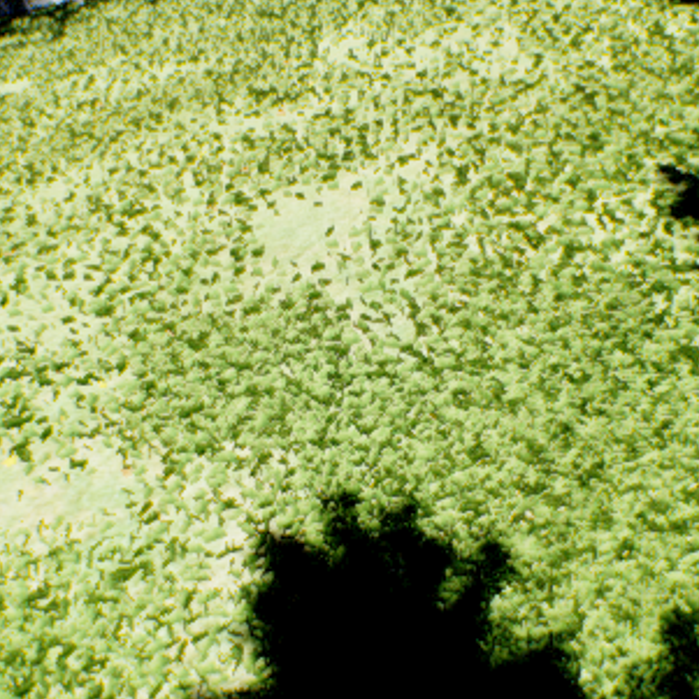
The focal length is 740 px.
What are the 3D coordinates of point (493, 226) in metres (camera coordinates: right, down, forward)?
(1.18, -1.00, 6.19)

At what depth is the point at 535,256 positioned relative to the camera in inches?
225

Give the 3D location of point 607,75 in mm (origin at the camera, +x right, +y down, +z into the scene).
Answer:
(2792, -2952, 8260)

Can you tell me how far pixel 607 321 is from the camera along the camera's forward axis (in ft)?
16.7

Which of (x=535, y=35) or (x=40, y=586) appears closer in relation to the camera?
(x=40, y=586)

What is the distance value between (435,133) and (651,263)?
10.1 feet

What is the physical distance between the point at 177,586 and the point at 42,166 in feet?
23.3

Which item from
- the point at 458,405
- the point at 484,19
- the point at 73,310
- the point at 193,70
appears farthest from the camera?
the point at 193,70

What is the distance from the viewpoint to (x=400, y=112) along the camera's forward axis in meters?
8.50

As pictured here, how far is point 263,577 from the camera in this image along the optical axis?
3921mm

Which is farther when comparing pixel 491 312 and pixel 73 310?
pixel 73 310

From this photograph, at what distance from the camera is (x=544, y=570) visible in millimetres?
3675

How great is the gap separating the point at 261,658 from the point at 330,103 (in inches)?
280

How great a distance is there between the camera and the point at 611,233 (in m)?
5.95

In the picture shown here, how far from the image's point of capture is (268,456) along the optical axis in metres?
4.52

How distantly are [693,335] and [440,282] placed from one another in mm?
1767

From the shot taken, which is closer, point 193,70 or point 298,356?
point 298,356

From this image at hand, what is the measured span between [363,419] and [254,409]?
76cm

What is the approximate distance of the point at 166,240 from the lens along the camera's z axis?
23.1 ft

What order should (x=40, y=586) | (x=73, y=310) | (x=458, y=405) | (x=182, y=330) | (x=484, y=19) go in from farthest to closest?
(x=484, y=19) → (x=73, y=310) → (x=182, y=330) → (x=458, y=405) → (x=40, y=586)

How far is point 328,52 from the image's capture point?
419 inches

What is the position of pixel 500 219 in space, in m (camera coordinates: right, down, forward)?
(1.25, -1.06, 6.24)

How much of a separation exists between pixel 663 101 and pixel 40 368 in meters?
6.41
